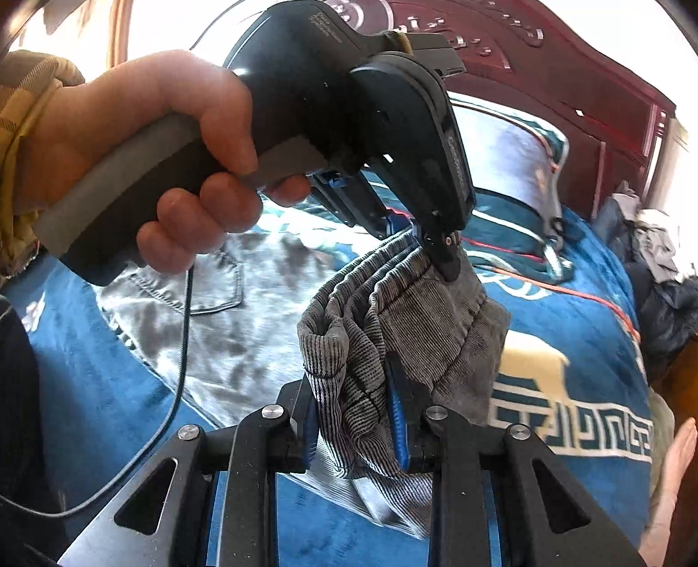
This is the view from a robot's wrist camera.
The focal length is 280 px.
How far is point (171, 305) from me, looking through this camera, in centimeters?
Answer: Roughly 23.3 centimeters from the viewpoint.
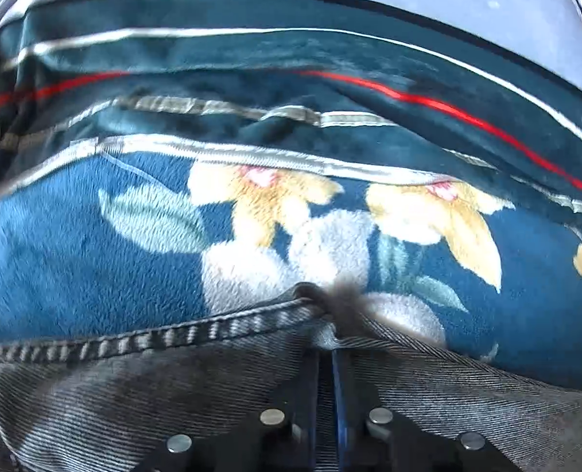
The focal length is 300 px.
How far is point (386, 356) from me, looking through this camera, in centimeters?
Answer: Roughly 9.9 centimeters from the viewpoint.
